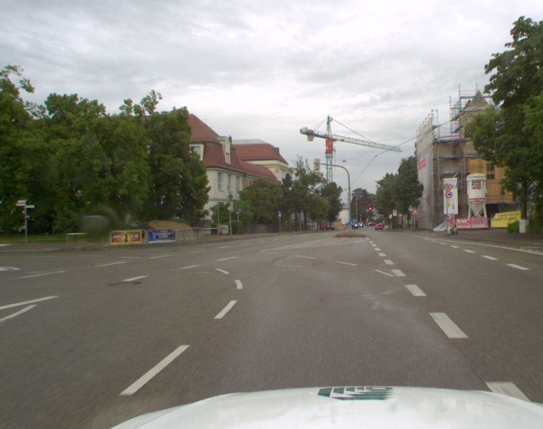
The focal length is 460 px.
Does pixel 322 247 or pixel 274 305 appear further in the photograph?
pixel 322 247

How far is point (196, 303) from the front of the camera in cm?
846

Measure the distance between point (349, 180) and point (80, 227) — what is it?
20.3 metres

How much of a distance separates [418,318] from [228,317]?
284 cm

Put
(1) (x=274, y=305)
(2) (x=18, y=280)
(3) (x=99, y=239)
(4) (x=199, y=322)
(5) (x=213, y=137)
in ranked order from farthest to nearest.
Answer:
(5) (x=213, y=137) → (3) (x=99, y=239) → (2) (x=18, y=280) → (1) (x=274, y=305) → (4) (x=199, y=322)

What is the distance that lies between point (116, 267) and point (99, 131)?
22880 mm

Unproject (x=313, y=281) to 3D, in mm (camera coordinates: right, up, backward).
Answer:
(1038, -1536, -10579)

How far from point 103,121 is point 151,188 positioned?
30.6 feet

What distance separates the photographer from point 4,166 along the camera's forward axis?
125 ft

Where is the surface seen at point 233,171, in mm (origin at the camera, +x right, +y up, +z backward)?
(-5002, 6271, -69708)

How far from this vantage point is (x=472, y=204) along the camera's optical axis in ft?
168

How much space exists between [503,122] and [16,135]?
3547cm

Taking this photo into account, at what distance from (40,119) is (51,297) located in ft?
135

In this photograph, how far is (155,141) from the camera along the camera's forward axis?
153 feet

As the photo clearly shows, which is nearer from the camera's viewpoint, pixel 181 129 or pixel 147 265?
pixel 147 265

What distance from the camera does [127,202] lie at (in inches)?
1708

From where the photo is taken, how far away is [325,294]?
8747mm

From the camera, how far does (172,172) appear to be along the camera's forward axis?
43458 mm

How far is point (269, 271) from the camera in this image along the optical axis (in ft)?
42.8

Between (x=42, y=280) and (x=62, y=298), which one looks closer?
(x=62, y=298)

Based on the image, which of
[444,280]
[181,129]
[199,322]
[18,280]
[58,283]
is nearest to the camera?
[199,322]

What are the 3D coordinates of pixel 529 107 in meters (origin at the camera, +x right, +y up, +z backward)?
(13.82, 5.65, -22.48)

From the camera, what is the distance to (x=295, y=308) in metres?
7.60
